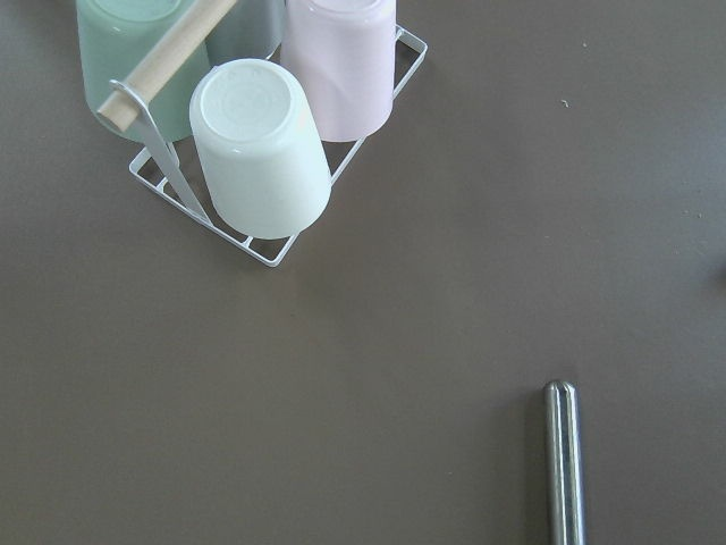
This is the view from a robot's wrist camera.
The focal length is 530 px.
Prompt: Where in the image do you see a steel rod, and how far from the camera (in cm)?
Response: 564,455, 37.6 centimetres

